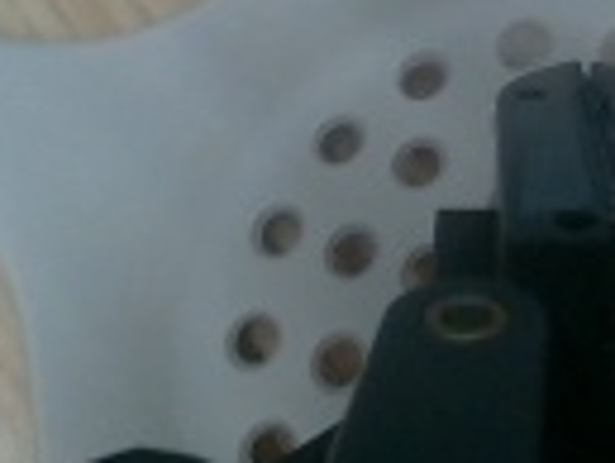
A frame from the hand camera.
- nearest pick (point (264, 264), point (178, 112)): Point (264, 264)
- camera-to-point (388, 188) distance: 12.6 centimeters
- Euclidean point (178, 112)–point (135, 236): 1.7 centimeters
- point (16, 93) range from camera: 14.0 centimeters
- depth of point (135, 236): 13.7 centimeters
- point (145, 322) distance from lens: 13.1 centimeters
